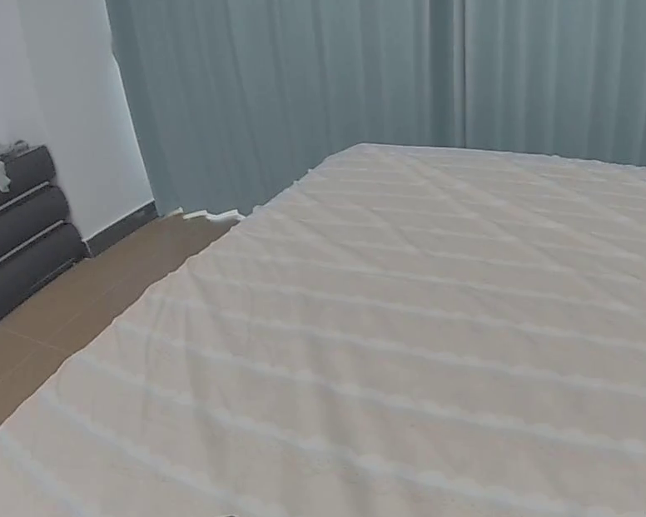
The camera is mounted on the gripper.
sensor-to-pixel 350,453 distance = 366 mm
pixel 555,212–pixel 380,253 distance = 352 mm
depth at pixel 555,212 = 733 mm
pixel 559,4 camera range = 1094 mm
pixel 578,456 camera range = 303 mm
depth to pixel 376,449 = 364 mm
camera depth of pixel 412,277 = 609 mm
